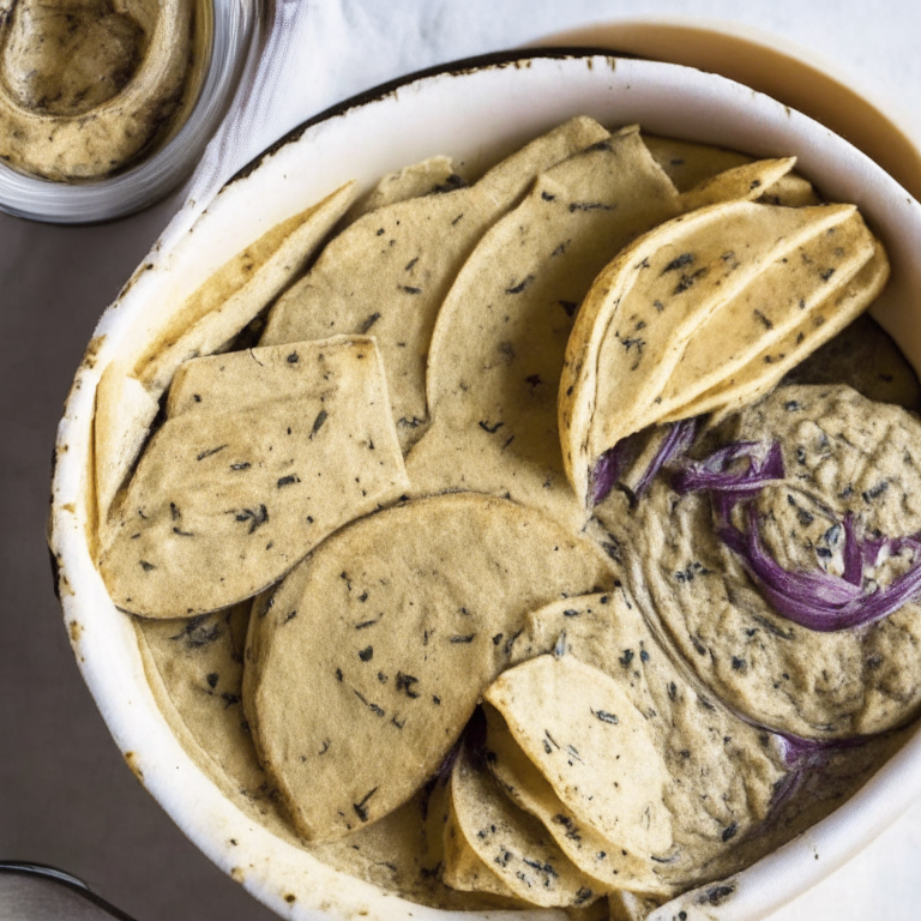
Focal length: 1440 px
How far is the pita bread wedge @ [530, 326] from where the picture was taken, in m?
0.374
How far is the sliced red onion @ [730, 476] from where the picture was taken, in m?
0.374
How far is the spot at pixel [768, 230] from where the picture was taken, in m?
0.362
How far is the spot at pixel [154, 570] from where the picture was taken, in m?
0.366
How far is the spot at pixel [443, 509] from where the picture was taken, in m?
0.367
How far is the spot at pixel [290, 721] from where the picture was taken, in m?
0.366
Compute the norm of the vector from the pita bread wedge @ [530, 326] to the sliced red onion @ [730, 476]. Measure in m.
0.065
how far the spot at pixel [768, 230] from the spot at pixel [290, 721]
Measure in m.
0.173
